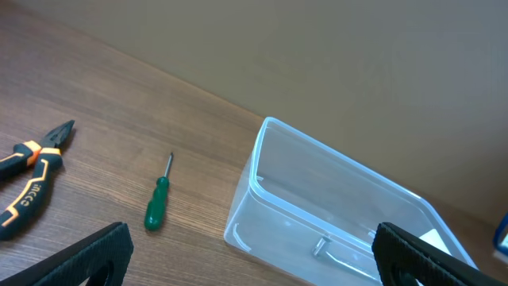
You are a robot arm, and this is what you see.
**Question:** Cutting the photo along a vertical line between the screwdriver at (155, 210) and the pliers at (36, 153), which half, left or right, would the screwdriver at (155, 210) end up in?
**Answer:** right

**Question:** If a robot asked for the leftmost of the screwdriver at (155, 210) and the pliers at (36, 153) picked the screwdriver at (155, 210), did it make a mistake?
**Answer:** yes

